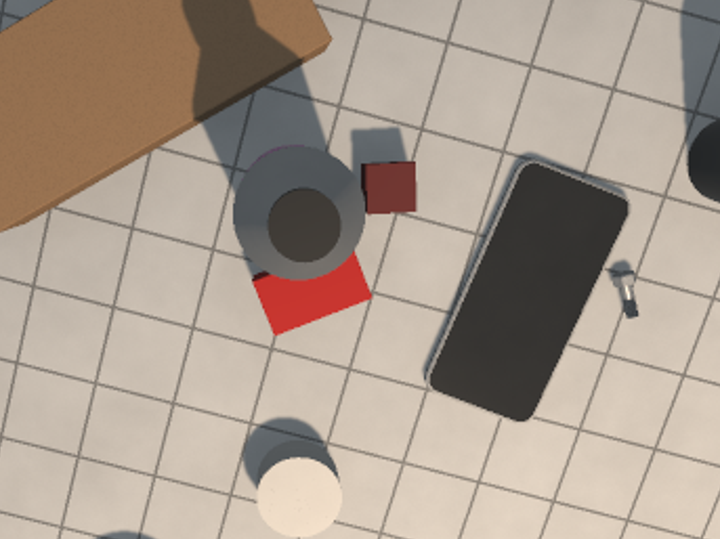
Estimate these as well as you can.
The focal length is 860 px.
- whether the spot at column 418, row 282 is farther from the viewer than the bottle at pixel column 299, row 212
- Yes.
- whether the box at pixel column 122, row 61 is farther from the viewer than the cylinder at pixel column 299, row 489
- No.
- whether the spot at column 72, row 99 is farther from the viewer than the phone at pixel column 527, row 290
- No.
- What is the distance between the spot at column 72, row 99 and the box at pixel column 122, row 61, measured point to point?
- About 3.4 centimeters.
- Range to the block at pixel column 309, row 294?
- About 52.7 centimeters.
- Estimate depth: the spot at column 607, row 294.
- About 57.4 centimeters.
